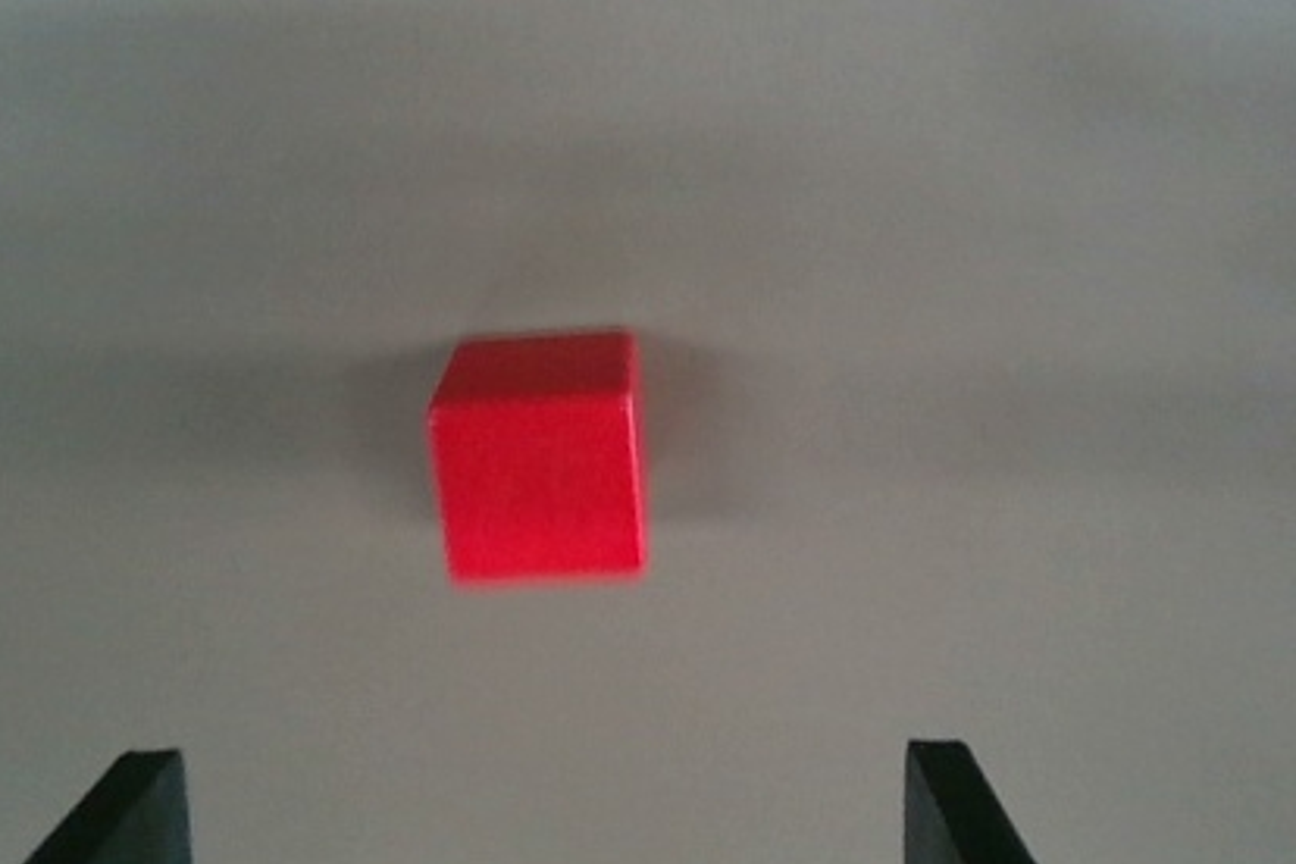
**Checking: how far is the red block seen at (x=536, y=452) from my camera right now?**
Approximately 29.2 cm.

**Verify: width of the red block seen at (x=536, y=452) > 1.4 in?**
yes

